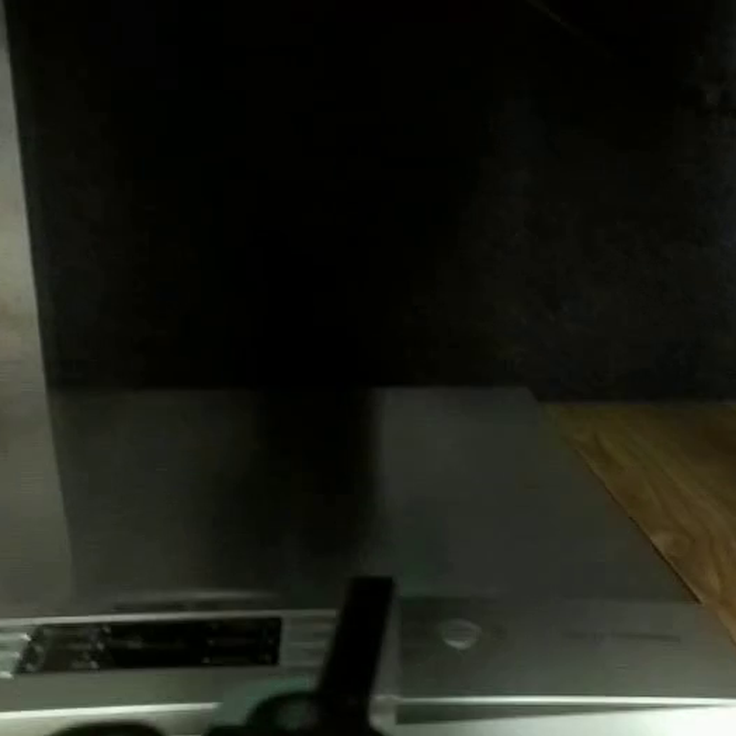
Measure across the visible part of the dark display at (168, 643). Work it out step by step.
True size ≈ 12.0 cm
Edge pixels: (26, 649), (279, 640)
Size in the image = √((279 - 26)² + (649 - 640)²) = 253 px
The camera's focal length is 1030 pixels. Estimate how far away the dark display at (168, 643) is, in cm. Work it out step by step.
Depth = focal length × true size / size in the image = 1030 × 12.0 / 253 = 48.9 cm
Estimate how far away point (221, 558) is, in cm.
62.2
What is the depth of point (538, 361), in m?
1.146
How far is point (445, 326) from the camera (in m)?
1.121
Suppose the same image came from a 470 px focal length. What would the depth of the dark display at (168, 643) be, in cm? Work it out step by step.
Depth = focal length × true size / size in the image = 470 × 12.0 / 253 = 22.3 cm
